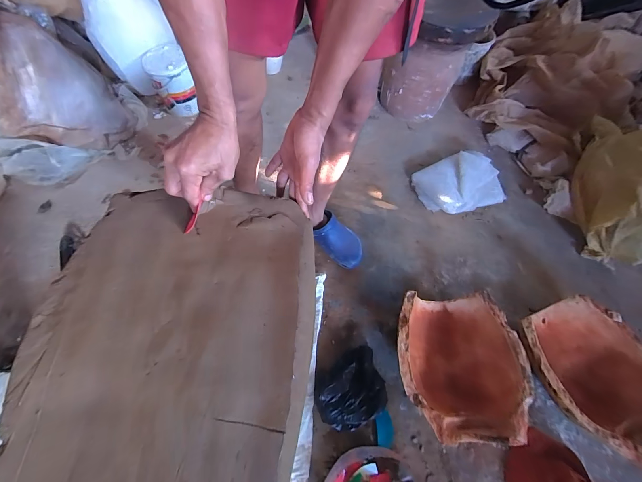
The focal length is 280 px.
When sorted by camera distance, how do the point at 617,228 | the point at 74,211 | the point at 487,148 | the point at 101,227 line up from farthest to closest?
the point at 487,148 > the point at 74,211 > the point at 617,228 > the point at 101,227

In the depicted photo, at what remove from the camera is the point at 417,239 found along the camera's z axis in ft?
3.129

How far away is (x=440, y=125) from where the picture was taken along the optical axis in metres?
1.231

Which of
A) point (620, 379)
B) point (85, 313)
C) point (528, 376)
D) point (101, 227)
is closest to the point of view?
point (85, 313)

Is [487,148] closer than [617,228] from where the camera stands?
No

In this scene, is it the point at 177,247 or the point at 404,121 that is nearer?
the point at 177,247

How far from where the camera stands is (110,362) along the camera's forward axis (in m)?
0.335

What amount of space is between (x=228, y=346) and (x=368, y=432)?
54.7 centimetres

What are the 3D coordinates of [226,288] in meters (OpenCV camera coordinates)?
(-0.132, 0.066, 0.389)

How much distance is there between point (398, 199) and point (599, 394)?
770 mm

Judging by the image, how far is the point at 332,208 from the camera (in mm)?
1014

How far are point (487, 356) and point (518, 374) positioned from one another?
2.88 inches

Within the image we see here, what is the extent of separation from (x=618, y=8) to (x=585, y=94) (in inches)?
21.69

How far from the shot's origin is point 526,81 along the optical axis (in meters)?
1.127

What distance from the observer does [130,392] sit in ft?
1.070

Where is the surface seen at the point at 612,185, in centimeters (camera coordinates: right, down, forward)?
(93.0, -17.7, 88.9)

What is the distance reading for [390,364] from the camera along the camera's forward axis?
78.5 centimetres

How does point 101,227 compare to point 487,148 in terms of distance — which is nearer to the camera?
point 101,227

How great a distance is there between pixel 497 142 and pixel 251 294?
1.257 meters

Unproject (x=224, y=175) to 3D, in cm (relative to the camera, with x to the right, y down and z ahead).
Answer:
(-13.5, -9.2, 39.0)

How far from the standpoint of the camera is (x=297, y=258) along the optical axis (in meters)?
0.414

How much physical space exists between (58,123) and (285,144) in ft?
3.586

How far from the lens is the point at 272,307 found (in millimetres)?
378
